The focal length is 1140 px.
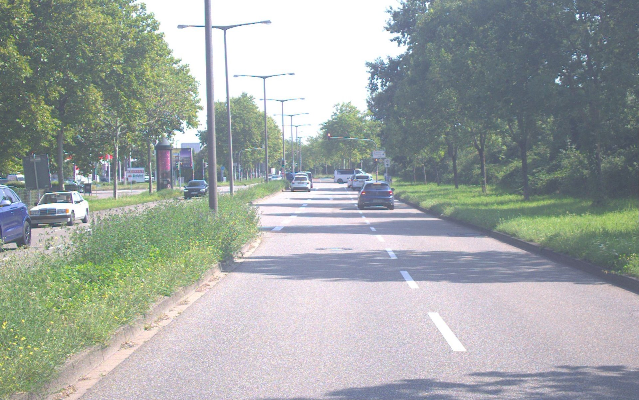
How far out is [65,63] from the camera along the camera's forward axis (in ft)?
159

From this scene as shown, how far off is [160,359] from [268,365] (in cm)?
99

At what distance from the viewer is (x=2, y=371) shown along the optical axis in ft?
22.2

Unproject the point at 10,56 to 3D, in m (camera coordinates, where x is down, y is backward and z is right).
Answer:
(-5.18, -42.80, -11.51)

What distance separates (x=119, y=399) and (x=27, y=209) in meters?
19.7

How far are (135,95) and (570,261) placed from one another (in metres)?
45.3

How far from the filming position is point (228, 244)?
63.5 feet

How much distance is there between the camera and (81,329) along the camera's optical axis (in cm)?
879

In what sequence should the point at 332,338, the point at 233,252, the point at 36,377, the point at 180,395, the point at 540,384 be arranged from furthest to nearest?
the point at 233,252, the point at 332,338, the point at 540,384, the point at 180,395, the point at 36,377

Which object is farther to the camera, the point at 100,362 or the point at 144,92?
the point at 144,92

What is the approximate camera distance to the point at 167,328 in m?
11.5

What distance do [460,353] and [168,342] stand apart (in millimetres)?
2720

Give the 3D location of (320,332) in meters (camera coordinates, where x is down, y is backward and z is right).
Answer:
(1.34, -11.33, 0.03)

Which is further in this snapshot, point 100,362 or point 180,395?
point 100,362

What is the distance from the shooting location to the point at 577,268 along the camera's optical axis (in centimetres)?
1949

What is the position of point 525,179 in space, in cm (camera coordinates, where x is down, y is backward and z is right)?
(-91, -6348, 1160)

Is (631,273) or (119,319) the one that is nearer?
(119,319)

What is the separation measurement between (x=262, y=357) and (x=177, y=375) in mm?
1053

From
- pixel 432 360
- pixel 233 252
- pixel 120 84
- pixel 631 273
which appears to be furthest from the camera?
pixel 120 84

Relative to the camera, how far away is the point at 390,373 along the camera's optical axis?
355 inches

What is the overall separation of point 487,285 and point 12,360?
34.1ft

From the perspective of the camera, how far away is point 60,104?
54.0m

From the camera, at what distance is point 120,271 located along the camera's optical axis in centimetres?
1313
